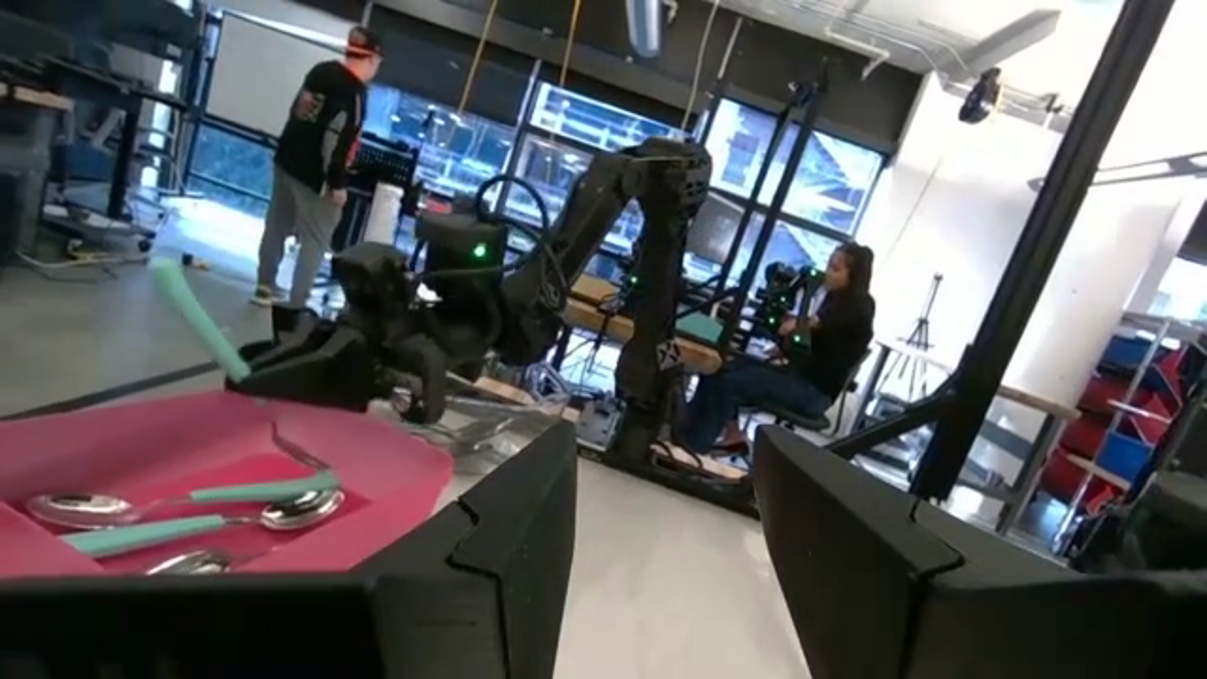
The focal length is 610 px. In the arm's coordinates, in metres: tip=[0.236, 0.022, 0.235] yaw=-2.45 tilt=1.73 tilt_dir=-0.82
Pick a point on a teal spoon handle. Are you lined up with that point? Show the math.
Teal spoon handle: at (102, 544)
Where the gripper would land if it went straight down: below the image
Offset right in the image: about -0.245 m
Offset up in the image: about 0.220 m
Image right, in the arm's axes = (cos(yaw), sin(yaw)) = (cos(-2.45), sin(-2.45)) = (-0.770, -0.638)
Image up, in the arm's axes = (-sin(yaw), cos(yaw)) = (0.638, -0.770)
Move = offset right * image right + offset up * image up = -0.245 * (-0.770, -0.638) + 0.220 * (0.638, -0.770) = (0.329, -0.013) m
Goal = tip + move = (0.236, 0.022) + (0.329, -0.013) = (0.565, 0.009) m
Length of the move = sqrt(0.329^2 + (-0.013)^2) = 0.329 m
Lined up (within 0.02 m)? 0.329 >= 0.02, so no
